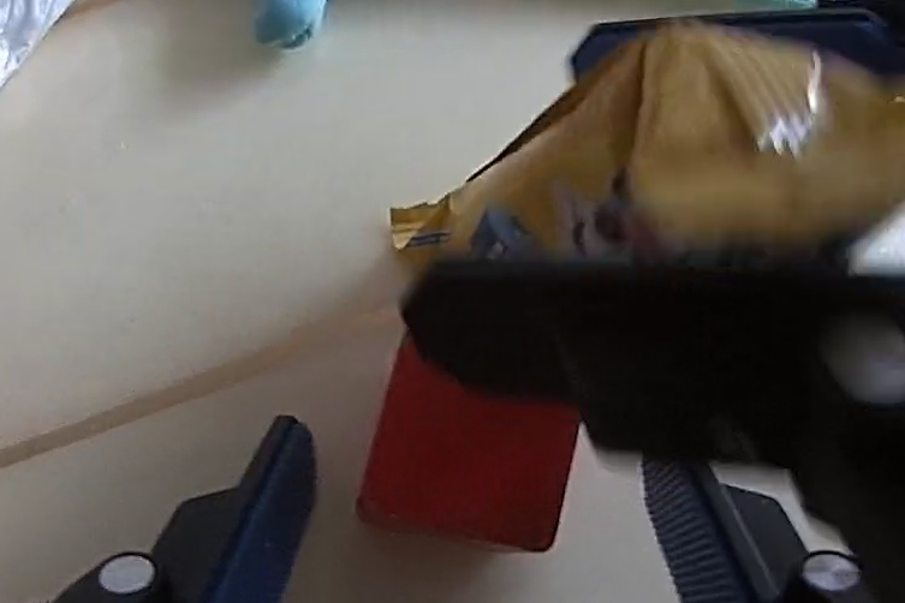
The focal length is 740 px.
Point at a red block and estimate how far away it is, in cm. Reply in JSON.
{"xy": [472, 463], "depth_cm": 10.6}
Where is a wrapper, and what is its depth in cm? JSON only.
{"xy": [713, 165], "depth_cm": 7.8}
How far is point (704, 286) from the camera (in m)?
0.06
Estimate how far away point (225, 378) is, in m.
0.13
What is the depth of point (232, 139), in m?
0.15
